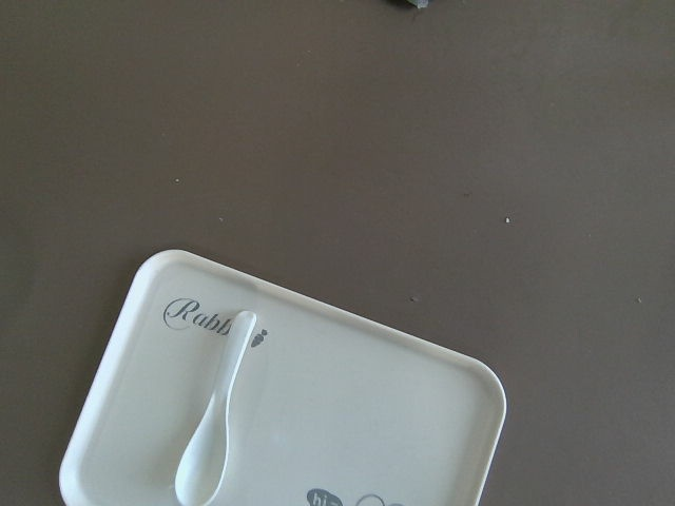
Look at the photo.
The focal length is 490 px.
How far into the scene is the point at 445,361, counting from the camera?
About 37.2 cm.
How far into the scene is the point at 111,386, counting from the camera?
About 39.7 cm.
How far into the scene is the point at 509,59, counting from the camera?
About 40.2 cm.
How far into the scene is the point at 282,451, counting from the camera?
About 37.8 cm.
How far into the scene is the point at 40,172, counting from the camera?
About 43.1 cm.
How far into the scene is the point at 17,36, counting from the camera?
About 45.1 cm.
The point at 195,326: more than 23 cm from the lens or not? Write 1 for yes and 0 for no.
1
